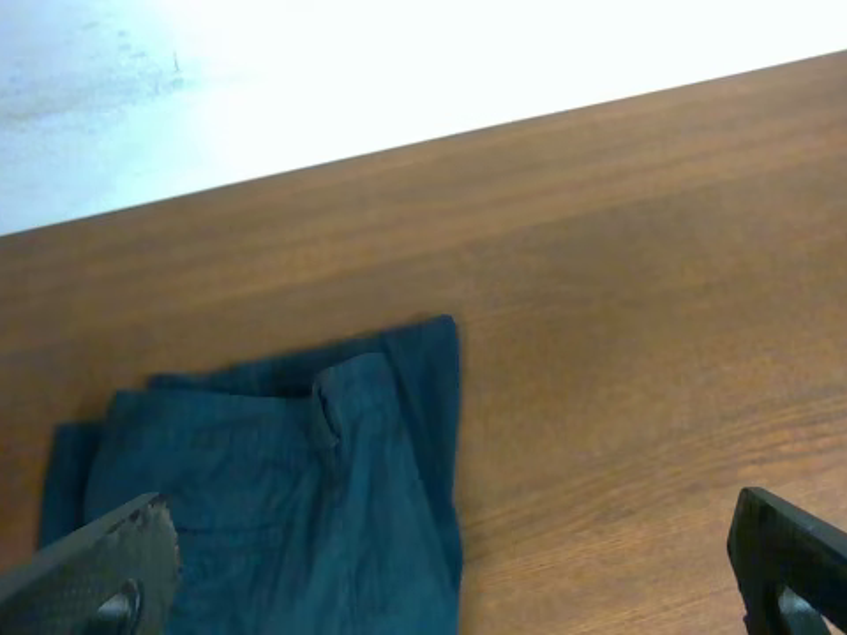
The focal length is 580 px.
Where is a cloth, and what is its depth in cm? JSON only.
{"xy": [292, 447], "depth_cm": 40.1}
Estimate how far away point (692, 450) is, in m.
0.427
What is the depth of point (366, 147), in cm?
60.9
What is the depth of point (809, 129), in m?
0.599
